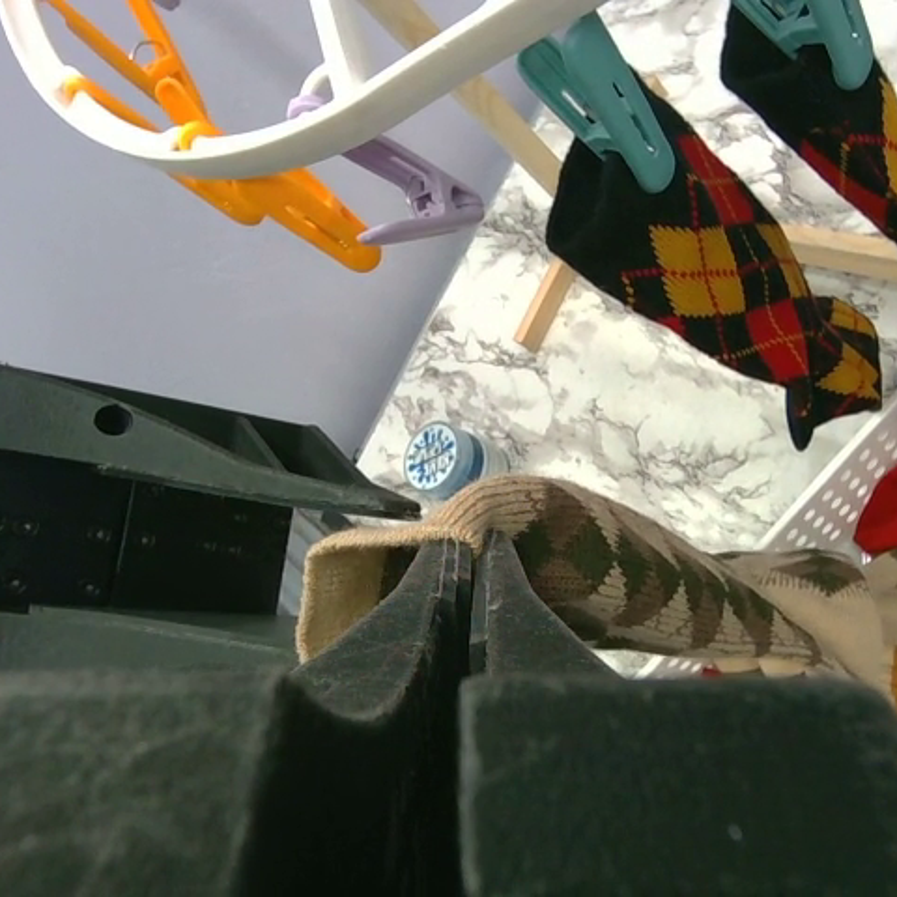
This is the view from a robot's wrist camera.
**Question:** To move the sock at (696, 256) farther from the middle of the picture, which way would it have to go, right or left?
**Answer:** right

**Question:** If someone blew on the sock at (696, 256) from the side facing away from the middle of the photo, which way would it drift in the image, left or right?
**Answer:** left

